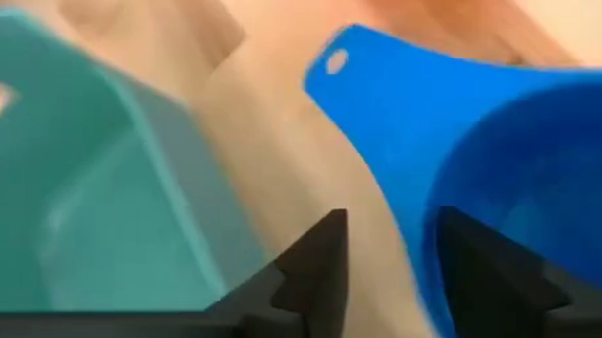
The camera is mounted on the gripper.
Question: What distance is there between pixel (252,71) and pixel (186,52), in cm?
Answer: 4.3

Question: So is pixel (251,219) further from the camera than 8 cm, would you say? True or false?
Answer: true

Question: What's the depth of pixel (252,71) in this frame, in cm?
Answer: 19.6

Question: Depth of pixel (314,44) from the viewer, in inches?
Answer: 7.1

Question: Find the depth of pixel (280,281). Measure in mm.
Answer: 68

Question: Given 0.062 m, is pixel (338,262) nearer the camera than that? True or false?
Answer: false

